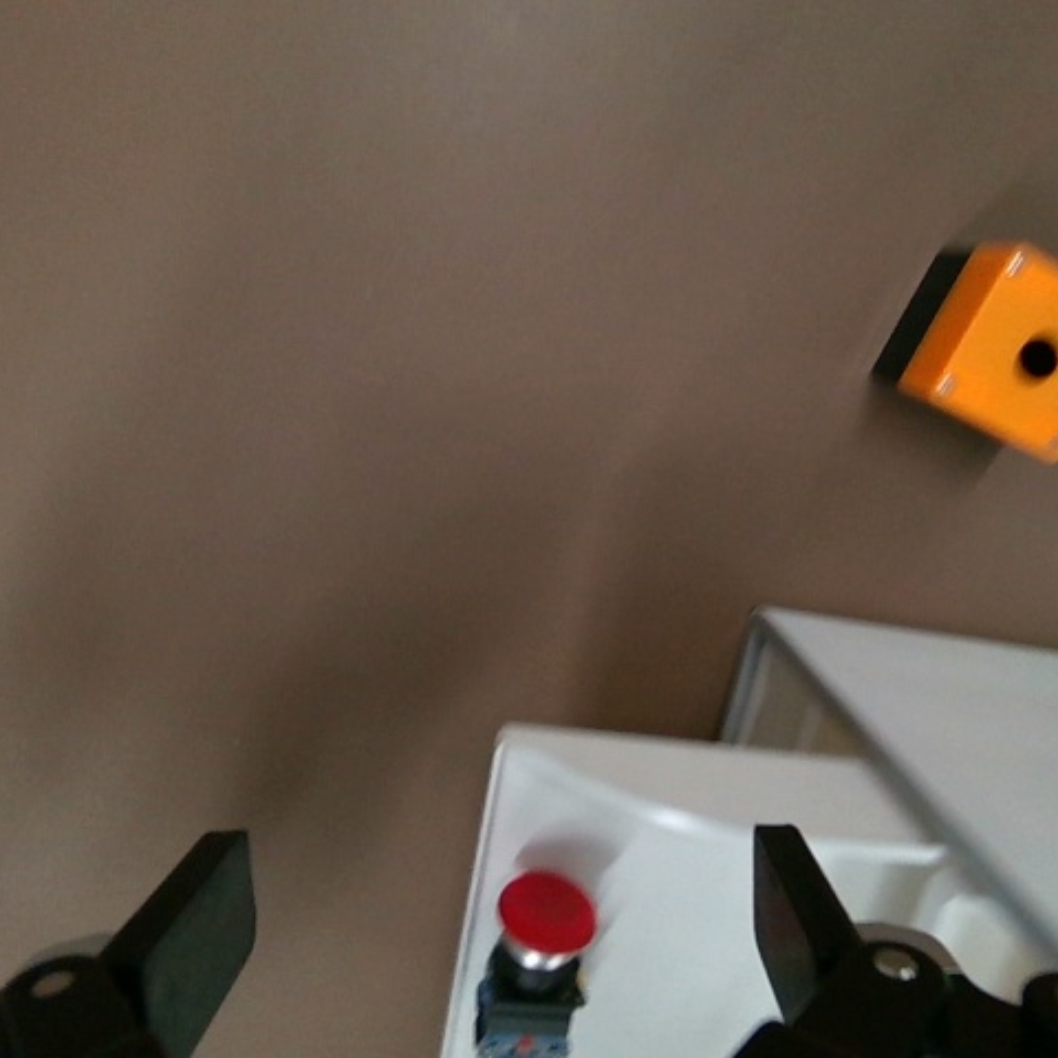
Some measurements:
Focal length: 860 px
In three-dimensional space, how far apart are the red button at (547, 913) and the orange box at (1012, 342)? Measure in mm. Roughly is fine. 314 millimeters
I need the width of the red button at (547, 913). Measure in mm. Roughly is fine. 37 millimeters
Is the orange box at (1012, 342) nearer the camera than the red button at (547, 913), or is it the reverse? The red button
